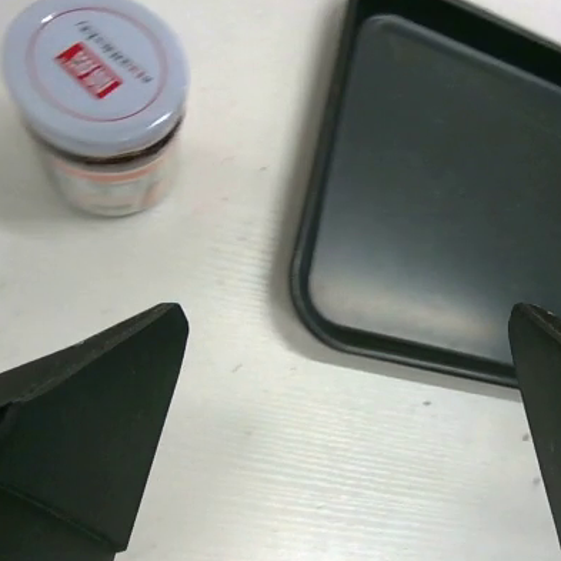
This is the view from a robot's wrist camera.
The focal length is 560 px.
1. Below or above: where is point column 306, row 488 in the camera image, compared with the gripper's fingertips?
Below.
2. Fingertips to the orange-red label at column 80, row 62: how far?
5.3 inches.
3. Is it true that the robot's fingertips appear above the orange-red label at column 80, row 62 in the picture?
No.
